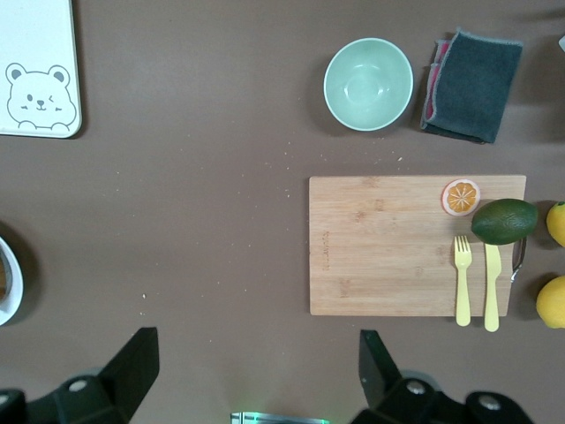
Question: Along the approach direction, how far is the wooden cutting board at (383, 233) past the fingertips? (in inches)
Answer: 15.0 in

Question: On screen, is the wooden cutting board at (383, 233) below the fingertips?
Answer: no

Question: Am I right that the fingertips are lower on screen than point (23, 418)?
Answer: no

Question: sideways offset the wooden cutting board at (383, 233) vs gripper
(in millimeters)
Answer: right: 172 mm

